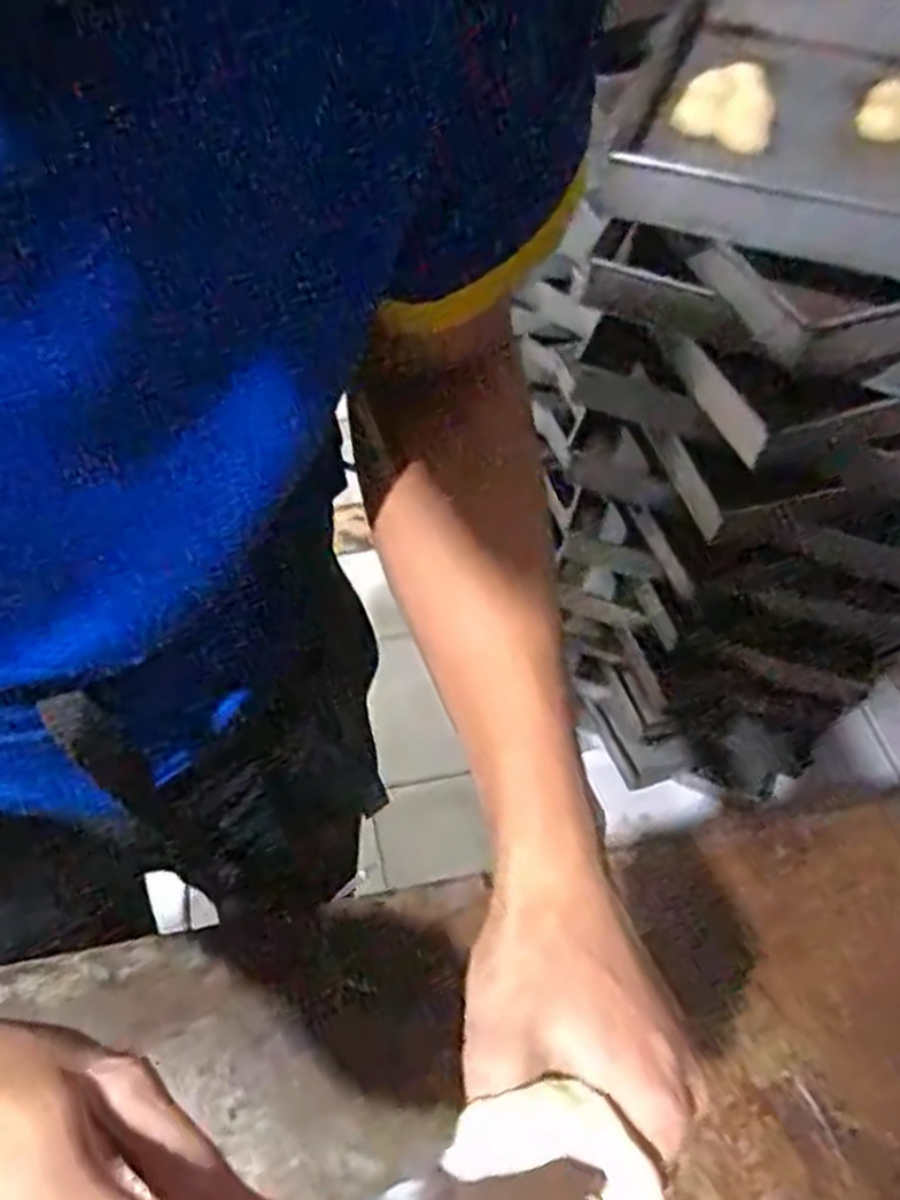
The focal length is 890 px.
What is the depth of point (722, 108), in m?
0.918
